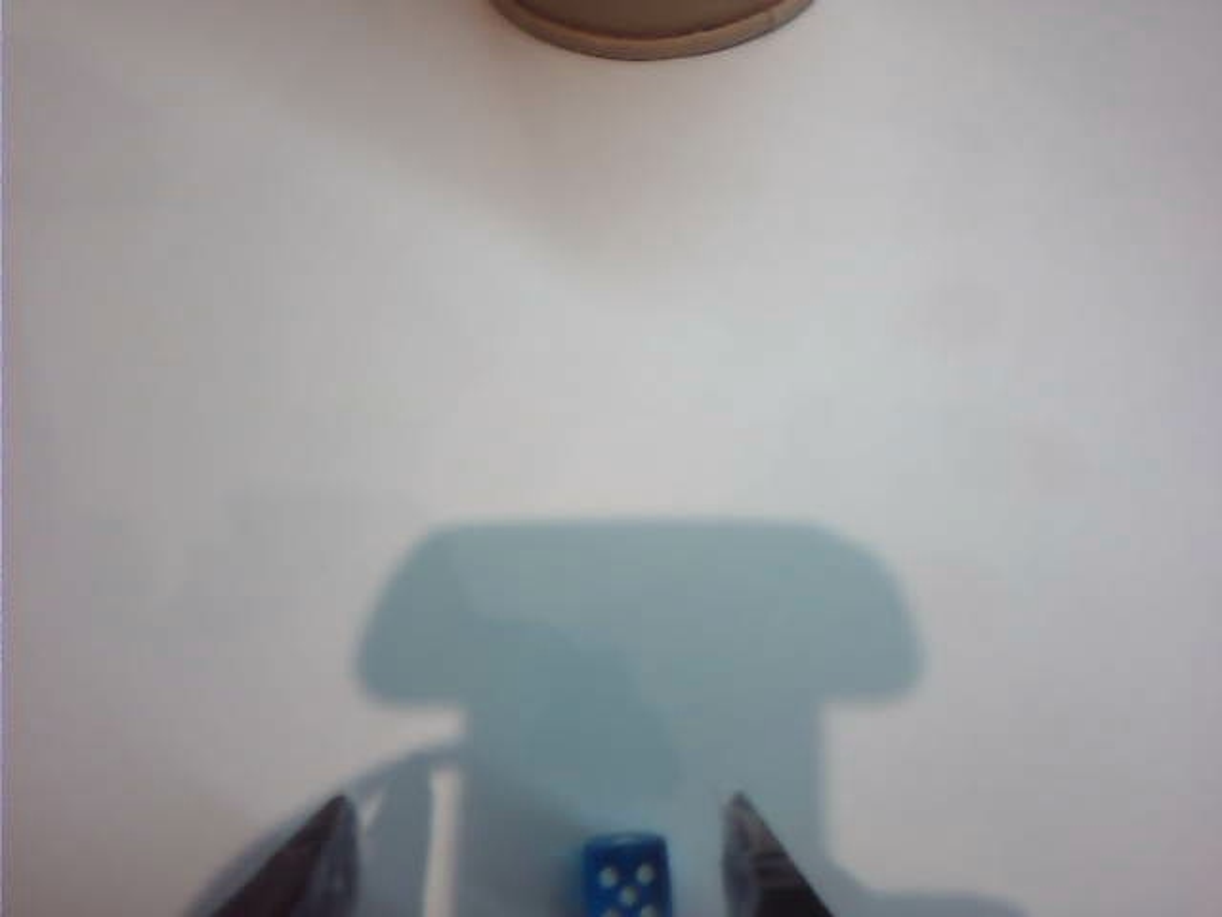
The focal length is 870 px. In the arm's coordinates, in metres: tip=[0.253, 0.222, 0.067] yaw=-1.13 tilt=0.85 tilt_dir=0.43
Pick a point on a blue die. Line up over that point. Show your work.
Blue die: pixel (625, 870)
Spot straight below the gripper: (562, 776)
Error right in the image ≈ 0.009 m
Error up in the image ≈ -0.011 m
Image right, in the arm's axes = (cos(yaw), sin(yaw)) = (cos(-1.13), sin(-1.13)) = (0.427, -0.904)
Image up, in the arm's axes = (-sin(yaw), cos(yaw)) = (0.904, 0.427)
Move = error right · image right + error up · image up = 0.009 · (0.427, -0.904) + (-0.011) · (0.904, 0.427) = (-0.006, -0.013) m
New position = tip + move = (0.253, 0.222) + (-0.006, -0.013) = (0.247, 0.209) m
Distance to move = √((-0.006)² + (-0.013)²) = 0.014 m
Already lined up (within 0.02 m)? 0.014 < 0.02, so yes
